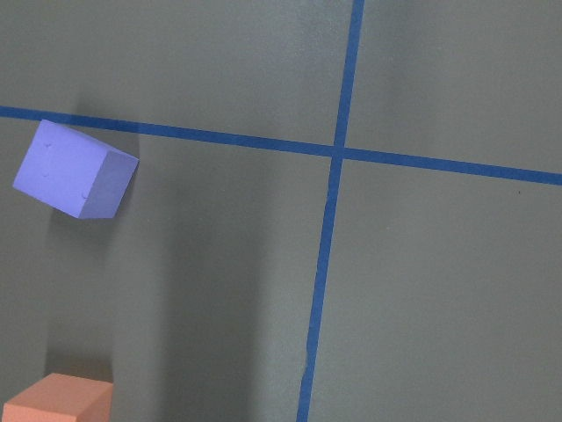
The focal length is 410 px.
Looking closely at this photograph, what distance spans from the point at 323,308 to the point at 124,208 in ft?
0.677

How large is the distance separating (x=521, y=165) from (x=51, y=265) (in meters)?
0.441

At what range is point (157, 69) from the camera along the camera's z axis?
37.8 centimetres

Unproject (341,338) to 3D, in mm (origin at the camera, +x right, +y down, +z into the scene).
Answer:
(54, 117, 368)

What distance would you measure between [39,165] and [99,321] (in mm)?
152

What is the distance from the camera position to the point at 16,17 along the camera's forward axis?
385mm

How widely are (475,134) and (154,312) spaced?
335mm

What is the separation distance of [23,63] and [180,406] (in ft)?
1.169

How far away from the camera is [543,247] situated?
359mm

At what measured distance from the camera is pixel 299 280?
0.370 m

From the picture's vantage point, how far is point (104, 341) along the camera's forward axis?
379 mm

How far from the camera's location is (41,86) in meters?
0.384

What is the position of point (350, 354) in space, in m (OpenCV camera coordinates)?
(0.063, 0.132, 0.367)

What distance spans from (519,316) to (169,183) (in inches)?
13.32

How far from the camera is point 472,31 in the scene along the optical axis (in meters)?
0.362

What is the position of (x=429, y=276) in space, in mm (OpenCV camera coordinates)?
(133, 60, 364)

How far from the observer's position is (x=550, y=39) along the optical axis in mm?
359

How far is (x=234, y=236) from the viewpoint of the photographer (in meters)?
0.373
